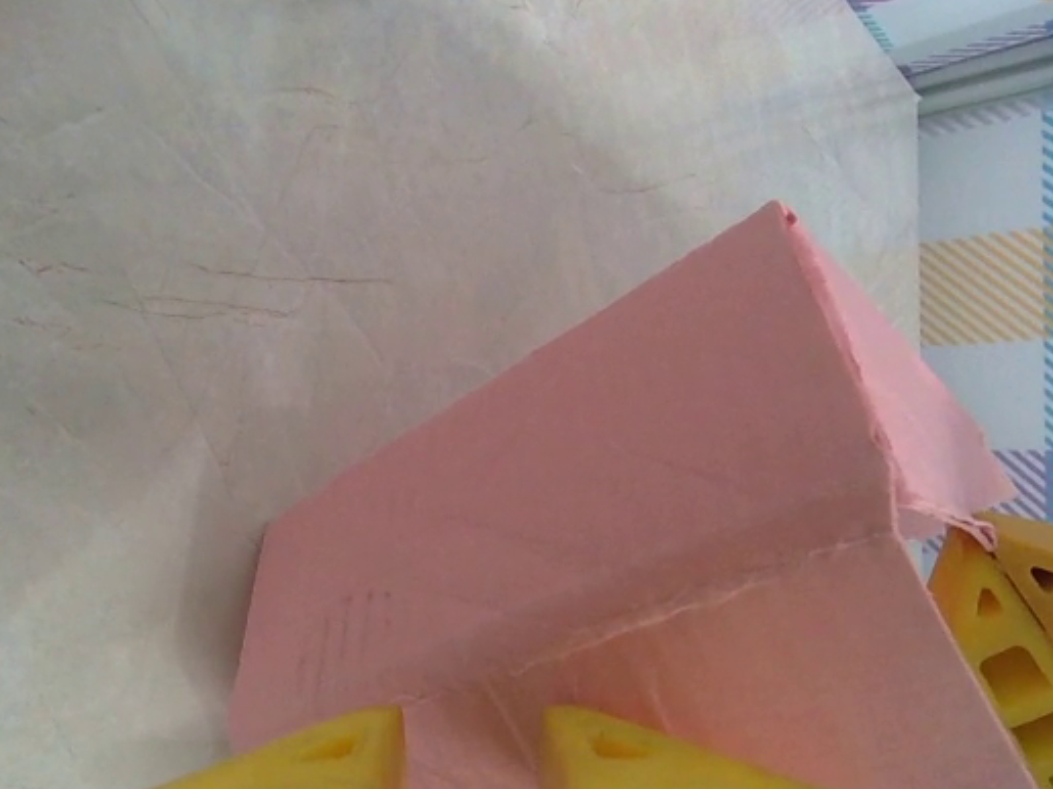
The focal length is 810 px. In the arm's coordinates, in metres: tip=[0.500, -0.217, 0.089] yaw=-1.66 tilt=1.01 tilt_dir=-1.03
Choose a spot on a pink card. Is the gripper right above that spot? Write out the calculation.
Pink card: at (647, 530)
Going straight down, the gripper lands at: (461, 747)
Error right in the picture ≈ 0.001 m
Error up in the picture ≈ 0.026 m
Picture right, in the arm's axes = (cos(yaw), sin(yaw)) = (cos(-1.66), sin(-1.66)) = (-0.089, -0.996)
Picture up, in the arm's axes = (-sin(yaw), cos(yaw)) = (0.996, -0.089)
Move = error right × picture right + error up × picture up = 0.001 × (-0.089, -0.996) + 0.026 × (0.996, -0.089) = (0.026, -0.003) m
Target = tip + move = (0.500, -0.217) + (0.026, -0.003) = (0.526, -0.220) m
Distance to move = √(0.026² + (-0.003)²) = 0.026 m
Lined up (within 0.02 m)? 0.026 ≥ 0.02, so no
